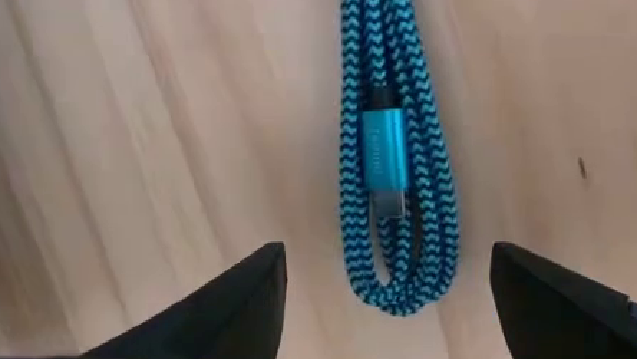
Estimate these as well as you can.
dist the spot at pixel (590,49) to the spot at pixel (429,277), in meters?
roughly 0.064 meters

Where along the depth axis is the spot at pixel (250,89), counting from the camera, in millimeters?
roughly 126 millimeters

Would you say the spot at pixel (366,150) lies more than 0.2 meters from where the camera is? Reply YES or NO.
NO

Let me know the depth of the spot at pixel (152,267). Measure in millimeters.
roughly 146 millimeters

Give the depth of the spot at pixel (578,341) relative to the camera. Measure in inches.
roughly 2.8 inches

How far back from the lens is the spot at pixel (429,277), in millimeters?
roughly 111 millimeters

